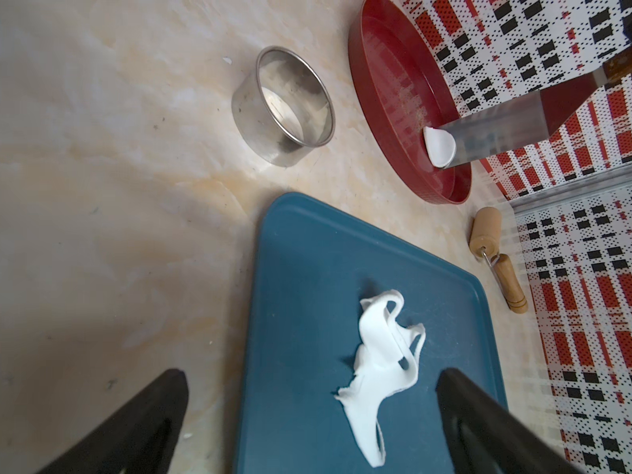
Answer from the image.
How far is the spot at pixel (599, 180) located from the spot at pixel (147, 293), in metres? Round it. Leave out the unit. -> 0.98
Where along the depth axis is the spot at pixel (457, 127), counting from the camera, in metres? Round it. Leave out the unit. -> 0.41
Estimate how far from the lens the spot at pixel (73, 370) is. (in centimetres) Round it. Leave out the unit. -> 10
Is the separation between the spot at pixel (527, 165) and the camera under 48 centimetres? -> No
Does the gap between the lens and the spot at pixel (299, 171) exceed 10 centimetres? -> Yes
